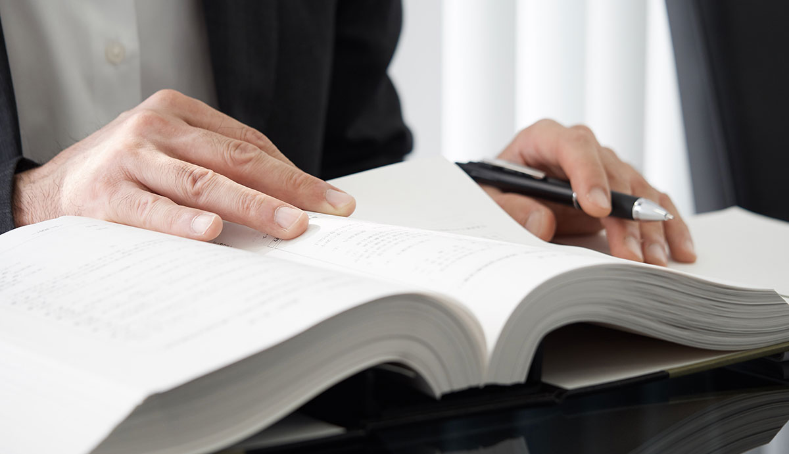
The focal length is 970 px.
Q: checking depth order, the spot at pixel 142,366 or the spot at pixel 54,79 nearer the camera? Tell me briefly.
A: Should be the spot at pixel 142,366.
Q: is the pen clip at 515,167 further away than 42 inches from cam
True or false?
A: false
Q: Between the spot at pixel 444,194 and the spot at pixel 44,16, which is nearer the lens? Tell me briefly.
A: Going with the spot at pixel 444,194.
